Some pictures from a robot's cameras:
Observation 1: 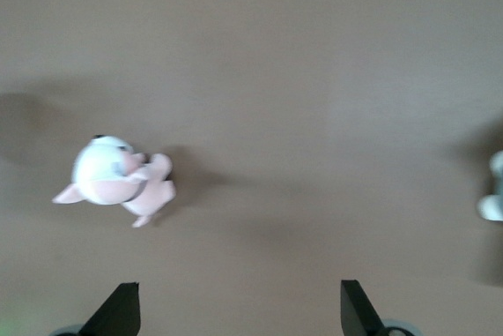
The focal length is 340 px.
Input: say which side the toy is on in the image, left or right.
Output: Left
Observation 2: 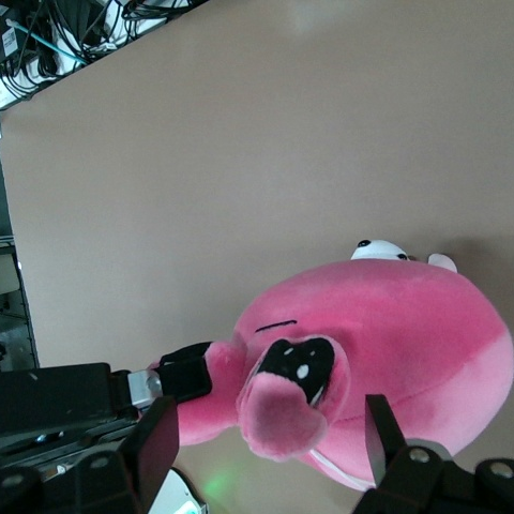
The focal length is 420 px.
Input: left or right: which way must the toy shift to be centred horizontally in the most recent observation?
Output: Left
